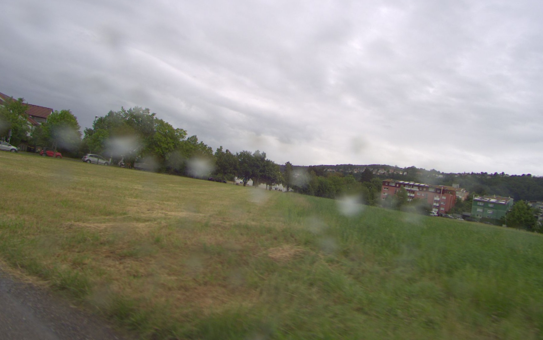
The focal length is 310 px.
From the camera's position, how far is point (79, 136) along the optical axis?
6099 centimetres

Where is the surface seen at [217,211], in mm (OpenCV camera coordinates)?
(-1902, 1419, 10832)

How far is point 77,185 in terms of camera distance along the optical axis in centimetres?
1296

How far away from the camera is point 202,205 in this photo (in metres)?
12.2

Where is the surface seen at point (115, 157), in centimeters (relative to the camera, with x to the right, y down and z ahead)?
(-3352, -246, 6662)

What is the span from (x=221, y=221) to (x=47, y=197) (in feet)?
15.8

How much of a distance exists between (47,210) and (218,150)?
241 ft

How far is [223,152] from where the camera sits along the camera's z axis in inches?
2737

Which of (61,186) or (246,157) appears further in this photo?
(246,157)

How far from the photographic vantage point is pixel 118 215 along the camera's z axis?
7.32 metres

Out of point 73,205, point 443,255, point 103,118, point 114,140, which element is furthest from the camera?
point 103,118

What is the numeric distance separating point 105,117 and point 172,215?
6591 centimetres

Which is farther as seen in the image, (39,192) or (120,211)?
(39,192)

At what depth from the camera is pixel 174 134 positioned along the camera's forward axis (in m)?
57.8

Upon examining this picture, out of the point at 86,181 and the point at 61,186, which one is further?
the point at 86,181

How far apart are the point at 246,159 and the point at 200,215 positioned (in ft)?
209

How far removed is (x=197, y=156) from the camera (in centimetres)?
5959

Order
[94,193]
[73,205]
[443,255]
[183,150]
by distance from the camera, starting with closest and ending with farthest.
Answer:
[443,255] → [73,205] → [94,193] → [183,150]

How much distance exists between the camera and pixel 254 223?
309 inches

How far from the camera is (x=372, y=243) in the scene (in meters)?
6.31

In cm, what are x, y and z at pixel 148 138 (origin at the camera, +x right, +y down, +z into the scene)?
(-2142, -529, 5390)

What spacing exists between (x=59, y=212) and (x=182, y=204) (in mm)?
4748

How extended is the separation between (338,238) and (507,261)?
3.27 meters
